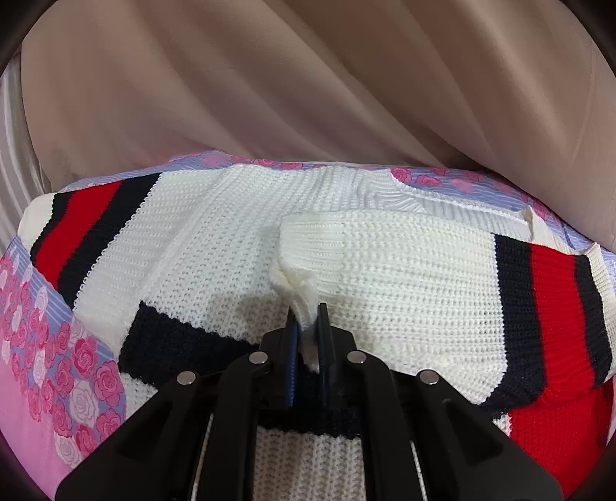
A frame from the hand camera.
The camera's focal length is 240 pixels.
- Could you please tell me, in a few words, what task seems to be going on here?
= Folding a garment
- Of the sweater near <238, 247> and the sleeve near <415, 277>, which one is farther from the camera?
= sweater
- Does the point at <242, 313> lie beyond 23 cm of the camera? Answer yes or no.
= no
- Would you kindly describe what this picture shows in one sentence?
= A black two-fingered gripper is at a white knitted garment with black and red stripes, which lies partly folded on a pink and blue floral cloth in front of beige fabric.
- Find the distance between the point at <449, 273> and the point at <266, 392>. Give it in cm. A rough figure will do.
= 11
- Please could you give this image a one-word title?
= Knitwear
